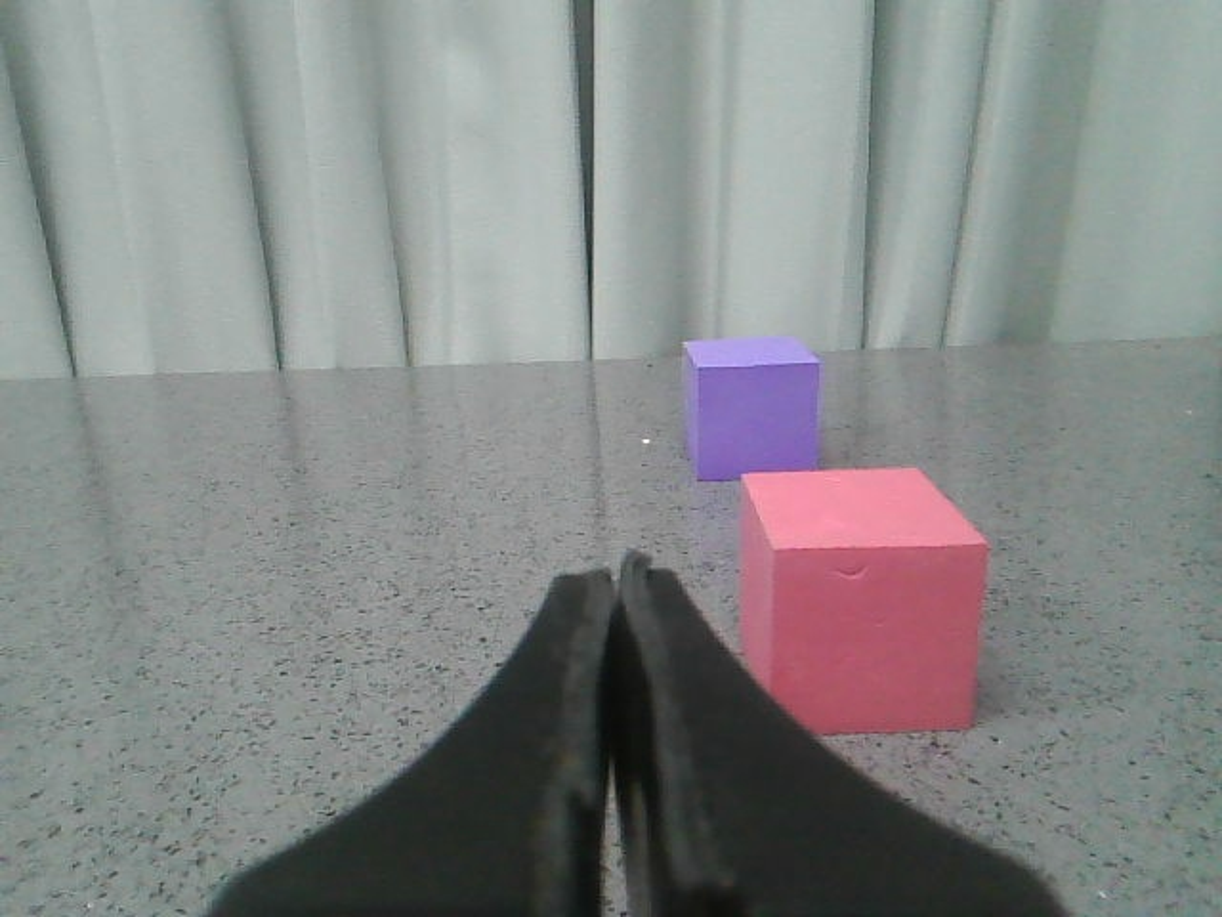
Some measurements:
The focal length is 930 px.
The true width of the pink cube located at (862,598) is 7.7 centimeters.
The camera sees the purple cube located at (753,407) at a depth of 46.2 centimeters.
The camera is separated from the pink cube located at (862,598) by 26.2 centimeters.
